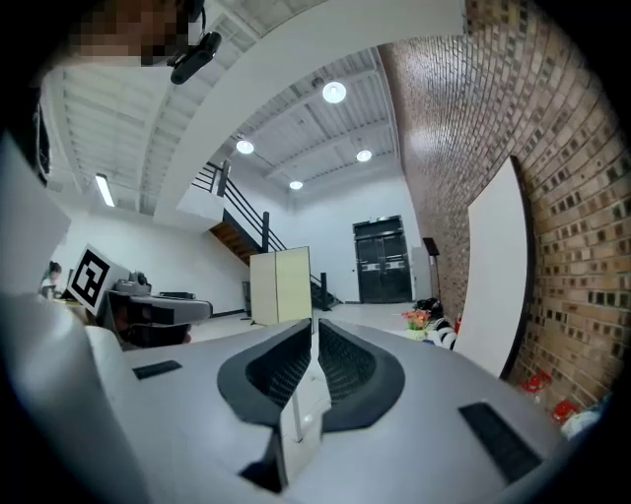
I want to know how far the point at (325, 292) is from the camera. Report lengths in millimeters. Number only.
4849
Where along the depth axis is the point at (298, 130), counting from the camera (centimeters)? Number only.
435.6
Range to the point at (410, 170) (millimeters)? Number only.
3864
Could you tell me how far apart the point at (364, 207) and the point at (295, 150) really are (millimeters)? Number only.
3634
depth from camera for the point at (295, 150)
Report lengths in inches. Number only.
206.2
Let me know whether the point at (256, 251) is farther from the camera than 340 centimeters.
yes
